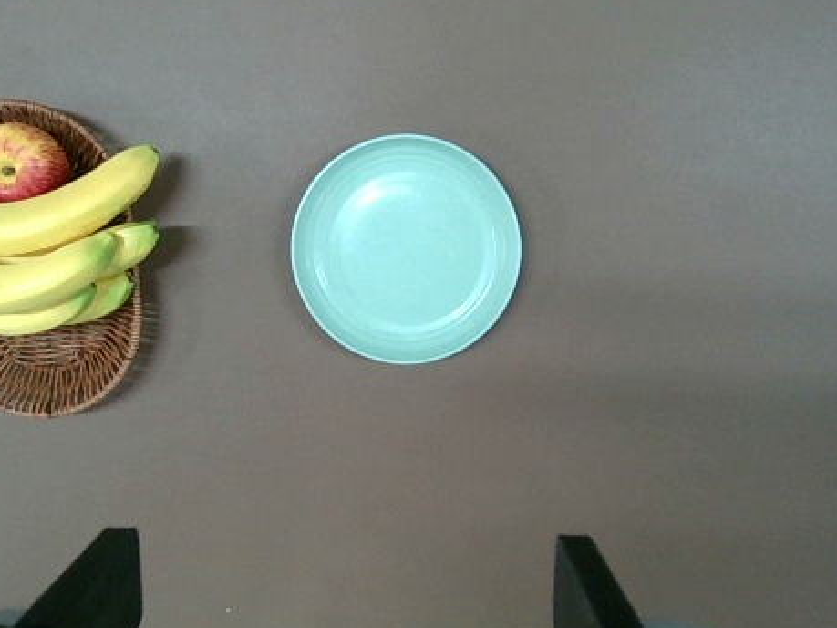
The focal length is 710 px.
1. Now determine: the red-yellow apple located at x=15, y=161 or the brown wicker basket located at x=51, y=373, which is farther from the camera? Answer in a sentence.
Of the red-yellow apple located at x=15, y=161 and the brown wicker basket located at x=51, y=373, the more remote from the camera is the brown wicker basket.
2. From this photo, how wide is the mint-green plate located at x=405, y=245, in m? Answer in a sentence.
The mint-green plate located at x=405, y=245 has a width of 0.198 m.
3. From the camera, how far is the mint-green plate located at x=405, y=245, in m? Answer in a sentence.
Seen from the camera, the mint-green plate located at x=405, y=245 lies at a depth of 0.632 m.
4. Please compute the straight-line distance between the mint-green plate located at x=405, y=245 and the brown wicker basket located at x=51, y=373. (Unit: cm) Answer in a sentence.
The distance from the mint-green plate located at x=405, y=245 to the brown wicker basket located at x=51, y=373 is 35.2 cm.
